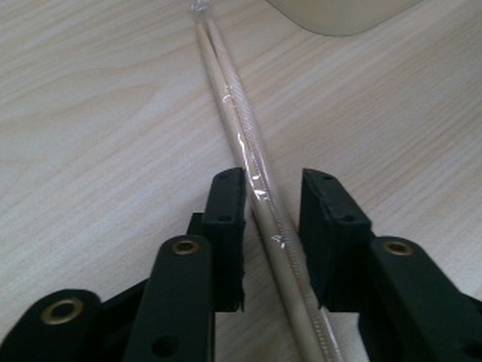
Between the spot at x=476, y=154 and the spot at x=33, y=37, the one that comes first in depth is the spot at x=476, y=154.
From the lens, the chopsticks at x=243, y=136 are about 13 centimeters away.
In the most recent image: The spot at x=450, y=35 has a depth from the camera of 15 centimeters.
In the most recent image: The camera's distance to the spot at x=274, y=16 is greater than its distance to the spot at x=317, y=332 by 7 centimeters.
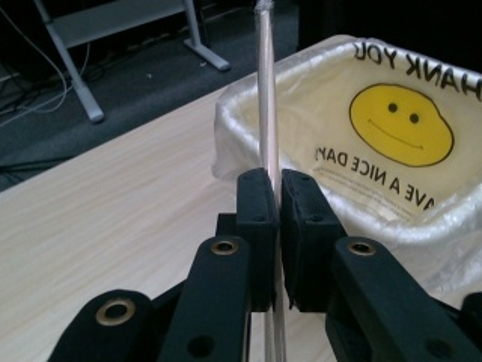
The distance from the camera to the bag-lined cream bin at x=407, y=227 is 14 centimeters.
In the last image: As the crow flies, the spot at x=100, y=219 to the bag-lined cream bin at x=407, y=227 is 32 centimeters.
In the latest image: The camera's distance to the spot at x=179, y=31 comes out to 226 centimeters.
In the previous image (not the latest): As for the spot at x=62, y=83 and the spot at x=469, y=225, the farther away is the spot at x=62, y=83.
